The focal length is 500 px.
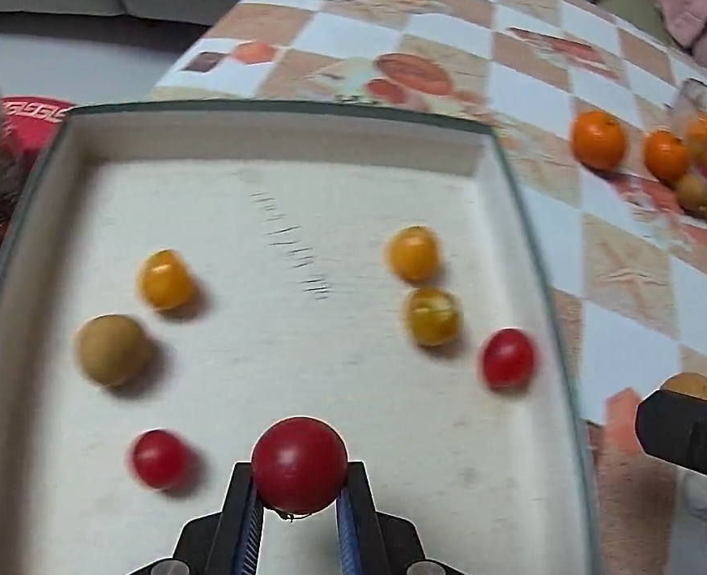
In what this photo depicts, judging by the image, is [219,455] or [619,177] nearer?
[219,455]

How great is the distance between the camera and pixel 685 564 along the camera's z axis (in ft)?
0.543

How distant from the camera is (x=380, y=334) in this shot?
0.196m

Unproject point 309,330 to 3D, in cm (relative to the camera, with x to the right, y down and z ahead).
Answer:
(-1.7, 1.6, 19.1)

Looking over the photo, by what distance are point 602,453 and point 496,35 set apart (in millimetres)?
326

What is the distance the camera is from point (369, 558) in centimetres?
7.9

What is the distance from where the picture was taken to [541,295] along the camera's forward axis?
188 mm

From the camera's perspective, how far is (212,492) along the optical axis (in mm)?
152

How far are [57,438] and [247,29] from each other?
0.289 metres

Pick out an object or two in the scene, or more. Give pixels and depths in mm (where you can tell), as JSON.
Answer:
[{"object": "red cherry tomato", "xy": [298, 465], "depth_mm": 100}, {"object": "checkered table", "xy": [653, 283], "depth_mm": 247}, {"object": "white tray", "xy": [539, 250]}]

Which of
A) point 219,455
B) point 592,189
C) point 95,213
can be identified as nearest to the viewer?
point 219,455

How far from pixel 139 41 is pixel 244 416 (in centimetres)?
136.4

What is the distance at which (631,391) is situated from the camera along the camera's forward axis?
20.7 centimetres

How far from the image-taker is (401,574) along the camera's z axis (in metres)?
0.074

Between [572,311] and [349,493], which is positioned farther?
[572,311]

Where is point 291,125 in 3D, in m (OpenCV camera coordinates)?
(-0.028, -0.077, 0.226)

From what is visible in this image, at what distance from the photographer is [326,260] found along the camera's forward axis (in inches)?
8.27

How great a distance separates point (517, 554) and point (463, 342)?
87 millimetres
